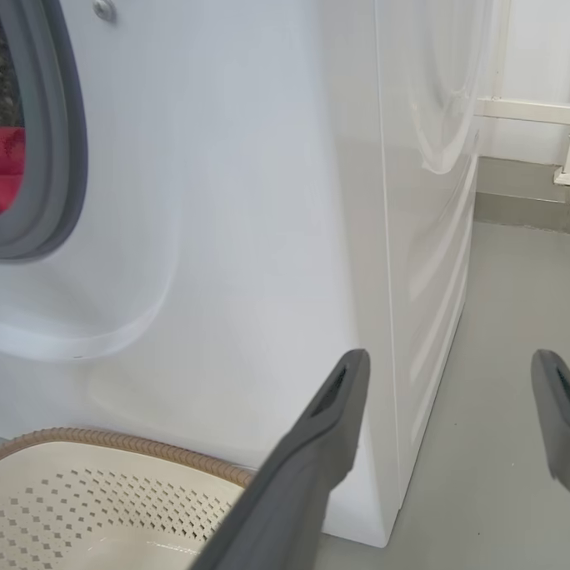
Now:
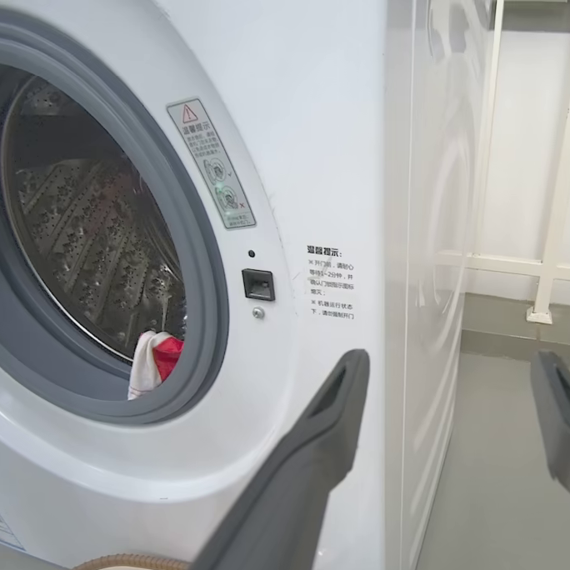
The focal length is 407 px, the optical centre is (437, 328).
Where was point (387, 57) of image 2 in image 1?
out of view
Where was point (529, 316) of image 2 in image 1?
[557, 177]
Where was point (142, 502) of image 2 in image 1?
[57, 363]
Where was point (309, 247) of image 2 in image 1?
out of view
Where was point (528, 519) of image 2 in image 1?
hidden
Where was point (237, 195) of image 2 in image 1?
out of view
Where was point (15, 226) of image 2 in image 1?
out of view
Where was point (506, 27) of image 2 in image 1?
out of view
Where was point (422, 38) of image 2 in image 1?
out of view
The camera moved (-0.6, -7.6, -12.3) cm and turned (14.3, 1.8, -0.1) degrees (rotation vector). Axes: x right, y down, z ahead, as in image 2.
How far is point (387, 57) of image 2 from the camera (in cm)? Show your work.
In image 1: out of view, so can't triangulate
Depth: about 20.2 cm
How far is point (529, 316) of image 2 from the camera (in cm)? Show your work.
In image 1: (557, 177)
Lens distortion: small
Corrected for the turn = (557, 177) rotated by (-14.3, -1.8, 0.1) degrees = (537, 286)
Shift in y = 286 - 316 = -30 px
Pixels from centre = 286 - 328 = -42 px
Depth = (focal length * move down - pixels from centre * move ahead) / shift = (407 * (-7.6) - (-42) * (-12.3)) / (-30) = (-3093.2 - 516.6) / (-30) = -3609.8 / (-30) = 120.3 cm
